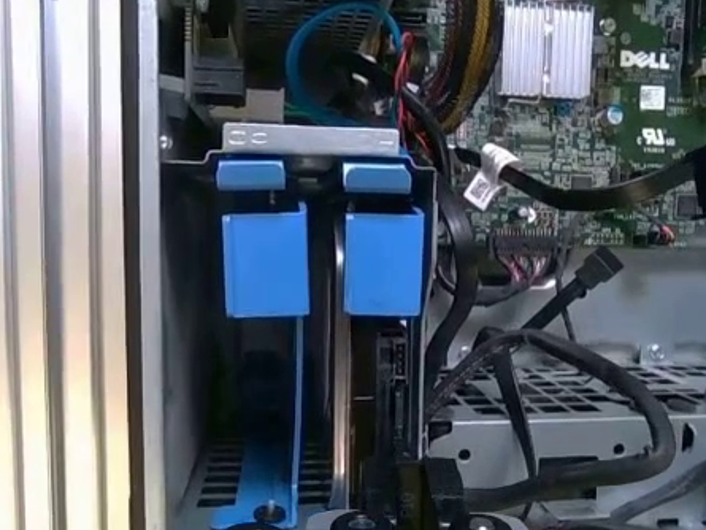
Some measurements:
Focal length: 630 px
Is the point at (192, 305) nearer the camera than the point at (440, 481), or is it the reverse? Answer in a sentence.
Of the point at (440, 481) and the point at (192, 305), the one nearer the lens is the point at (440, 481).
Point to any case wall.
(141, 219)
